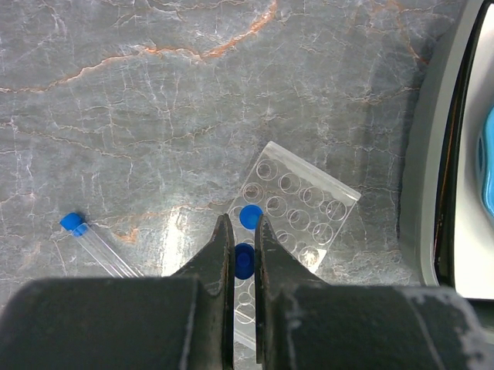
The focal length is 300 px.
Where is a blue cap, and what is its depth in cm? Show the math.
Pixel: (244, 250)
Opposite edges: (244, 279), (245, 243)
Size in pixels = √((245 − 244)² + (279 − 243)²) = 36 px
Actual size ≈ 1.5 cm
Distance from the camera = focal length × actual size / size in pixels = 300 × 1.5 / 36 = 12.5 cm
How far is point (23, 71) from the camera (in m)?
0.23
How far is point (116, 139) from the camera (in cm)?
23.7
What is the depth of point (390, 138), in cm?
24.8
